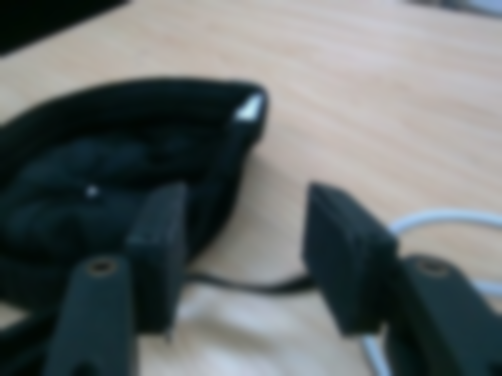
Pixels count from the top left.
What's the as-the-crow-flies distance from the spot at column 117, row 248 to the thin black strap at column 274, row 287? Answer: 89 mm.
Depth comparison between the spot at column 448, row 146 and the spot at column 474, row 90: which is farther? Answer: The spot at column 474, row 90.
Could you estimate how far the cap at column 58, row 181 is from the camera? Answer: 198 mm.
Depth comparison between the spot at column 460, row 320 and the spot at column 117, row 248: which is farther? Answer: The spot at column 117, row 248.
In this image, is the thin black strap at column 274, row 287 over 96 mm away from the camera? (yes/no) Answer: Yes.
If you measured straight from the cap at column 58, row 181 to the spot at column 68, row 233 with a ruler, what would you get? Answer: 42 mm.
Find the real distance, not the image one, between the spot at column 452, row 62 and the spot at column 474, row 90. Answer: 50 mm.
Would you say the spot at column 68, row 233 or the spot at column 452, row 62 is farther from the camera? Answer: The spot at column 452, row 62.
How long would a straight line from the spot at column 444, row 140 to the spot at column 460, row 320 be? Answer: 246 mm.
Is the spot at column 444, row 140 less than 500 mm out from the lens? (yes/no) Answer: Yes.
